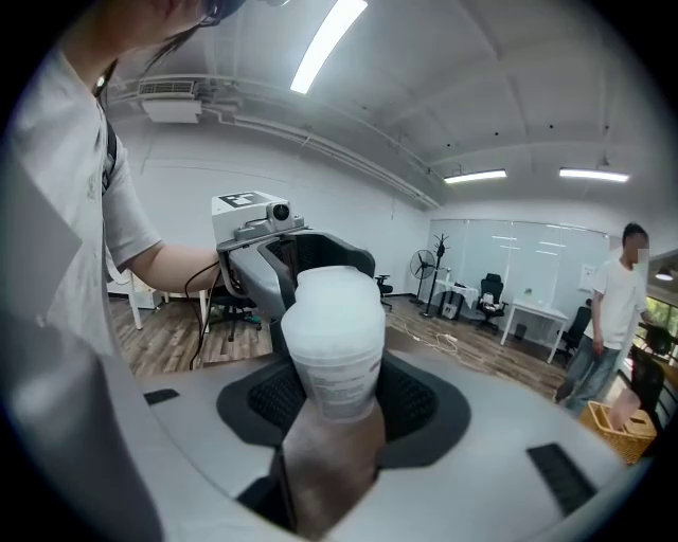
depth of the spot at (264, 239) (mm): 142
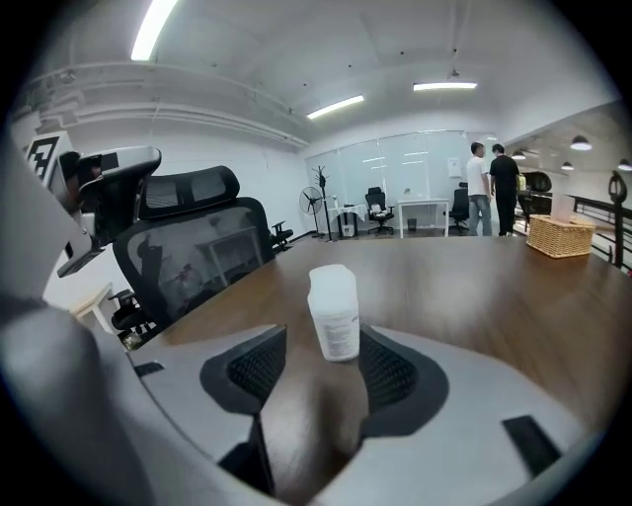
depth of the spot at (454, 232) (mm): 2423
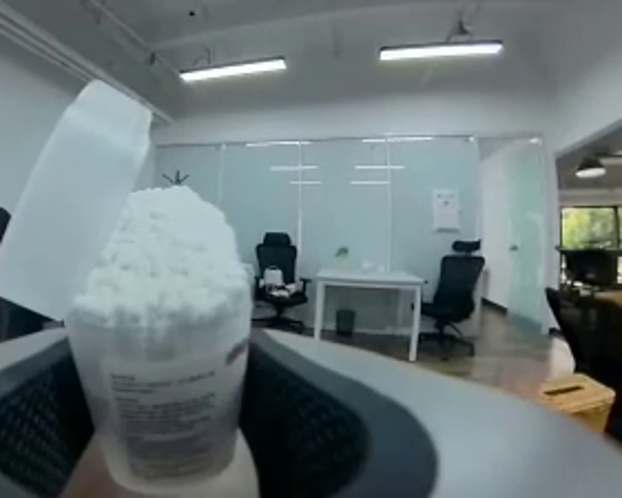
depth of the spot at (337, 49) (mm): 4051
